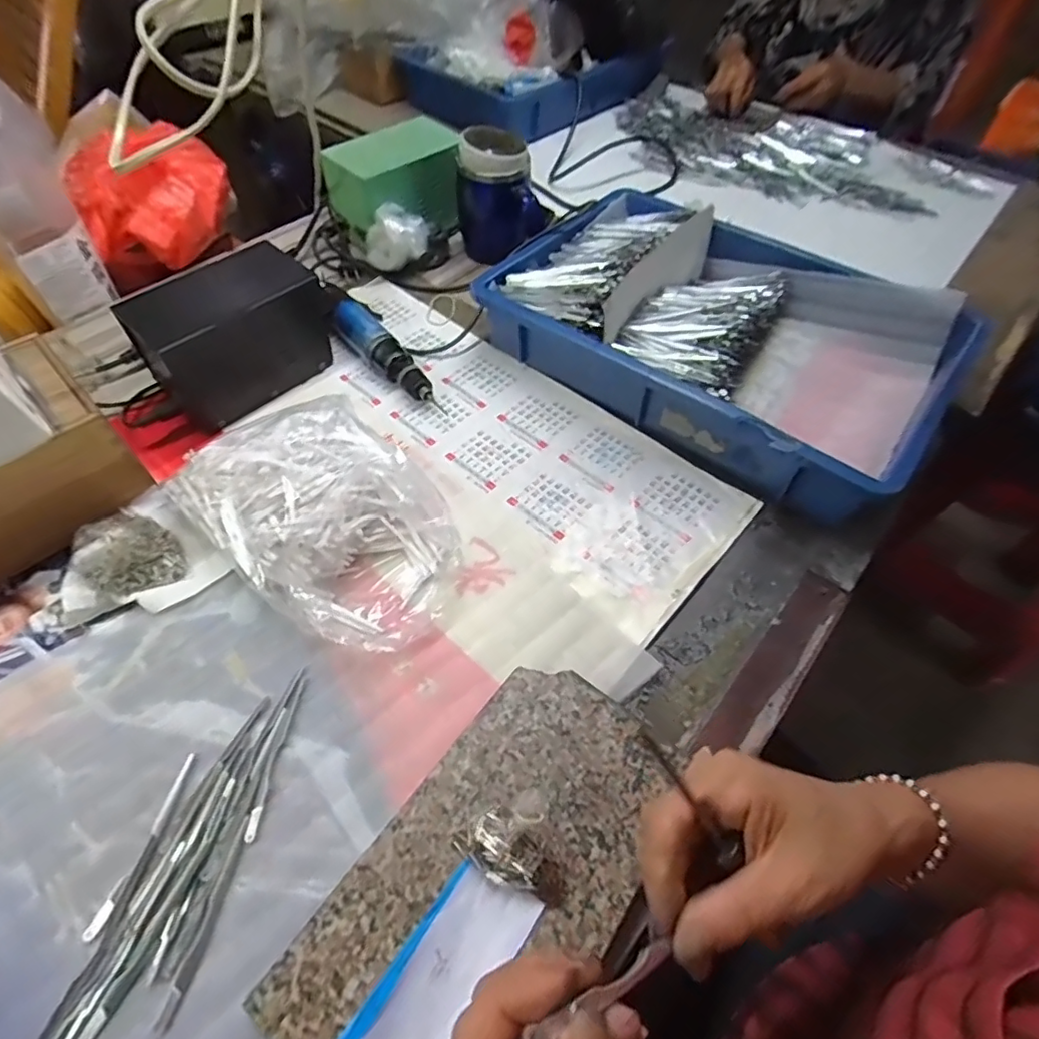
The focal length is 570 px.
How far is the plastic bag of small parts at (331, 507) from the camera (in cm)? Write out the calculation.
Edges: (226, 432), (427, 632)
Actual span ≈ 22.9 cm
Span in the image = √((427 − 226)² + (632 − 432)²) = 284 px
Distance = focal length × actual span / span in the image = 570 × 22.9 / 284 = 46.0 cm
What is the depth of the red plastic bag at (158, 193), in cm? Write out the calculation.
Edges: (67, 194), (229, 194)
Actual span ≈ 19.5 cm
Span in the image = 229 − 67 = 162 px
Distance = focal length × actual span / span in the image = 570 × 19.5 / 162 = 68.6 cm
